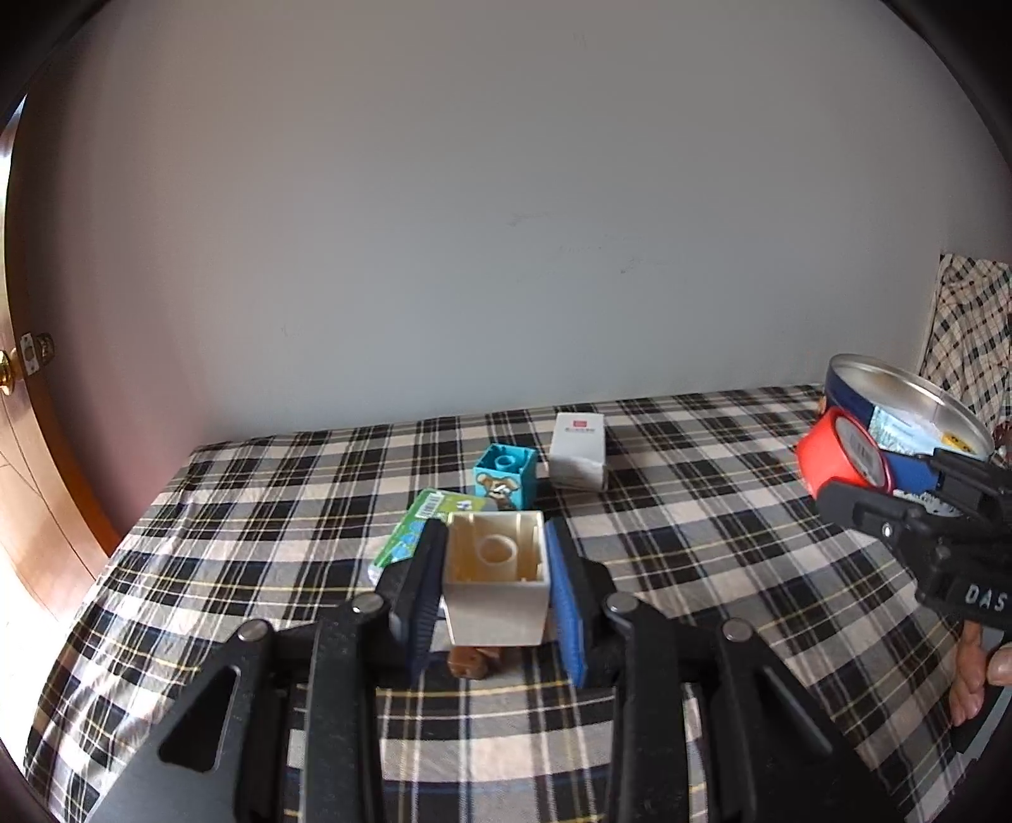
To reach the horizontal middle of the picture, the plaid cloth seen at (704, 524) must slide left.
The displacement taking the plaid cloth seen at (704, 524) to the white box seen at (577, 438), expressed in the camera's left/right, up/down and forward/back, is 79 mm to the left, 58 mm up and 62 mm forward.
